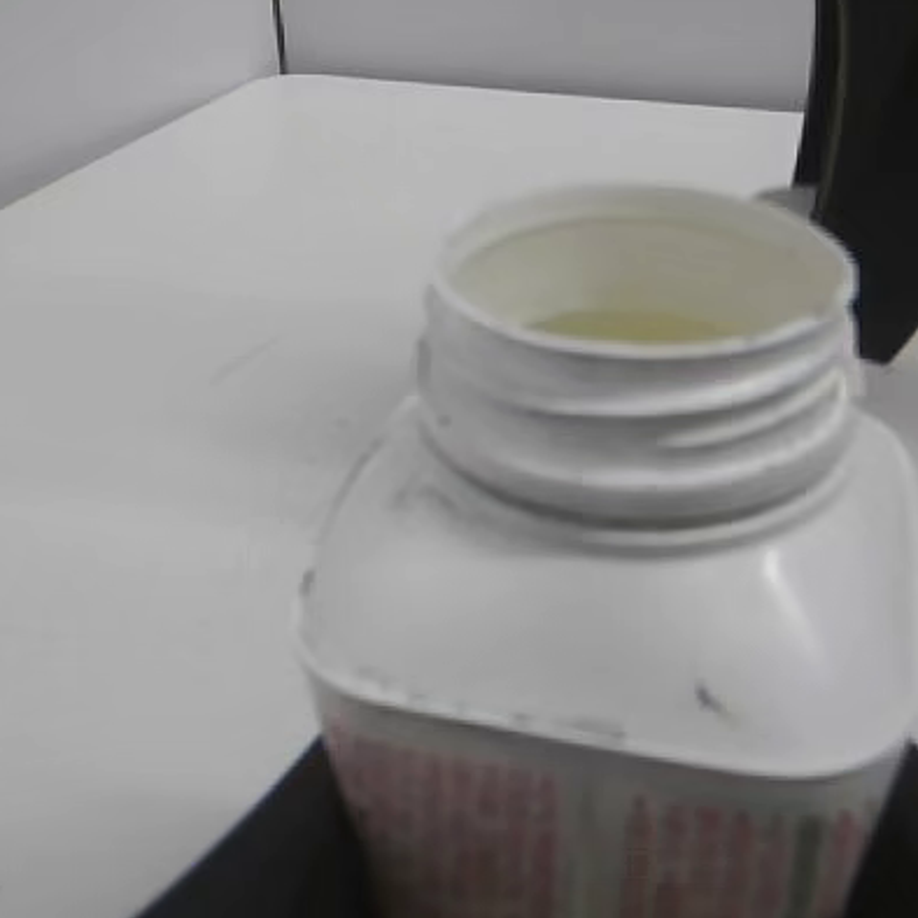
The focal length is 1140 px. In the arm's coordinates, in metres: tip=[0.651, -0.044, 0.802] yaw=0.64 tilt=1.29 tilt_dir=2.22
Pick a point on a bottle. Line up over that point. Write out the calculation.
Bottle: at (606, 606)
Where the gripper would land: (608, 808)
Offset right in the image ≈ 0.000 m
Offset up in the image ≈ -0.009 m, ignoring height (the point only appears above the landing spot because of the viewpoint)
Image right, in the arm's axes = (cos(yaw), sin(yaw)) = (cos(0.64), sin(0.64)) = (0.802, 0.597)
Image up, in the arm's axes = (-sin(yaw), cos(yaw)) = (-0.597, 0.802)
Move = offset right * image right + offset up * image up = 0.000 * (0.802, 0.597) + (-0.009) * (-0.597, 0.802) = (0.005, -0.007) m
Goal = tip + move = (0.651, -0.044) + (0.005, -0.007) = (0.656, -0.051) m
Length of the move = sqrt(0.005^2 + (-0.007)^2) = 0.009 m
Already lined up (within 0.02 m)? 0.009 < 0.02, so yes
